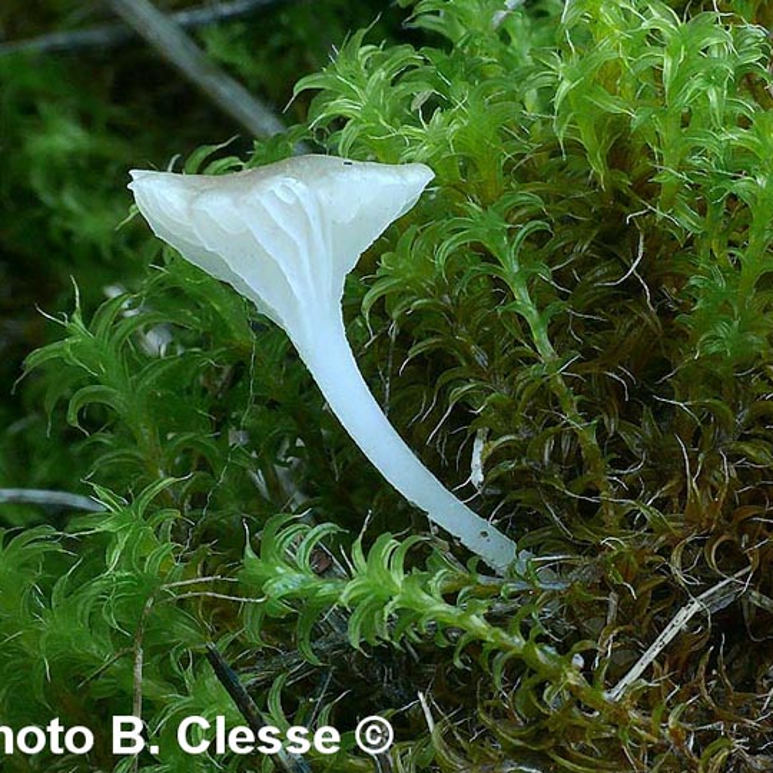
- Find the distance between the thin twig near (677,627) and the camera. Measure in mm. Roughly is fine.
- 92 mm.
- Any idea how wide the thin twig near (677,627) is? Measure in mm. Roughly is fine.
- 1 mm.
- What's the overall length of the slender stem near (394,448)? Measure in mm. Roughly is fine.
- 16 mm.
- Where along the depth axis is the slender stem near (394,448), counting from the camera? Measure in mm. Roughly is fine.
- 93 mm.
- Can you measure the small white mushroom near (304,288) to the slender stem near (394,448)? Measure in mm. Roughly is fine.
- 10 mm.
